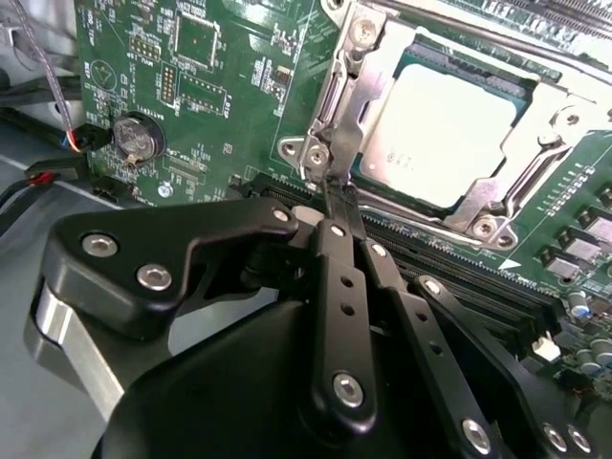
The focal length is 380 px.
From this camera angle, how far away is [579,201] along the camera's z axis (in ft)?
0.440

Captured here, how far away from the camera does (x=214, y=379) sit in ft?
0.213

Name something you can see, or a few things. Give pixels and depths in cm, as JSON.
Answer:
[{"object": "green circuit board", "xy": [229, 105], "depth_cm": 15.0}]

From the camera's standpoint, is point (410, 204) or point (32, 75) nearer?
point (410, 204)

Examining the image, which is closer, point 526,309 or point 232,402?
point 232,402

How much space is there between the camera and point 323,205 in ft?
0.511

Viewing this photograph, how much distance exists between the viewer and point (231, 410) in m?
0.061

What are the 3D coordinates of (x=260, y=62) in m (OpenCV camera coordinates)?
(-0.016, -0.059, 0.136)

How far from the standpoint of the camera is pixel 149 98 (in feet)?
0.517

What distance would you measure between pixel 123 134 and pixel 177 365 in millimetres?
132

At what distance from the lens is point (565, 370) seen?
0.183m

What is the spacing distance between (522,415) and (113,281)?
0.089m

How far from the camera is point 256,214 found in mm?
114

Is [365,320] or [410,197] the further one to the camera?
[410,197]

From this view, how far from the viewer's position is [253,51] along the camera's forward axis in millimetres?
135

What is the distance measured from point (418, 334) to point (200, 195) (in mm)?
127

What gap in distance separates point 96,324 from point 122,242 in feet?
0.057

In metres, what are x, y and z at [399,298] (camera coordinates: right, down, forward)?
(0.025, 0.019, 0.101)
